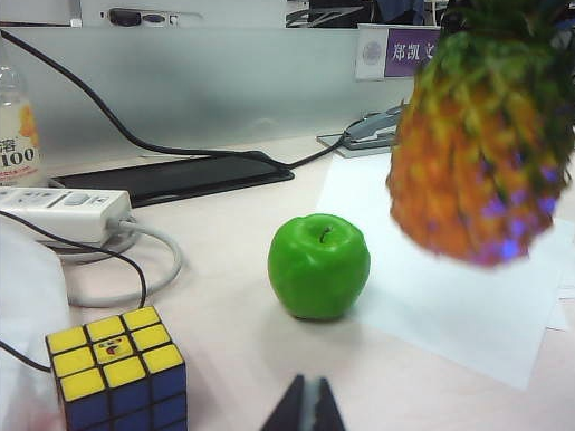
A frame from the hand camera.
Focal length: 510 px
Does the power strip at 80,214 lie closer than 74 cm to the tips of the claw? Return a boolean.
true
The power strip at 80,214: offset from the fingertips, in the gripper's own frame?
left: 23.0 cm, down: 15.4 cm, forward: 29.7 cm
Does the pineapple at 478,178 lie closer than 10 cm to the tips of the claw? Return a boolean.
false
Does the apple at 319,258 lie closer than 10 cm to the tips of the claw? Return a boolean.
false
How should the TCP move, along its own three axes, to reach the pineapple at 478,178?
right: 6.8 cm, down: 4.4 cm, forward: 16.3 cm
